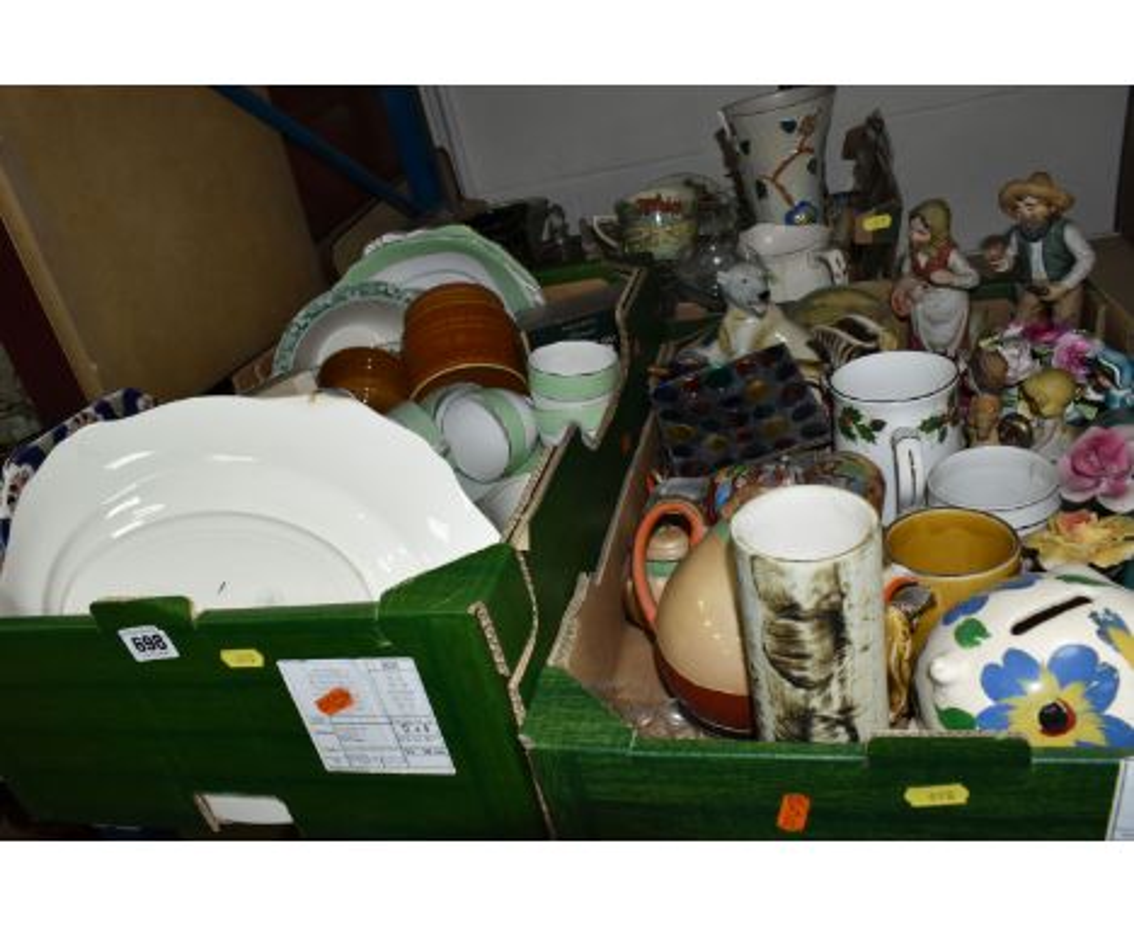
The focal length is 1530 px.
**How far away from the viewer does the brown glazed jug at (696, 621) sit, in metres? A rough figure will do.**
around 1.1 m

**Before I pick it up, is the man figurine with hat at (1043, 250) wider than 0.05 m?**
yes

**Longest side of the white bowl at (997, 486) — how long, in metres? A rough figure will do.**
around 0.1 m

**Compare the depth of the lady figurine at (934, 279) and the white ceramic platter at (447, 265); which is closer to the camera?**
the lady figurine

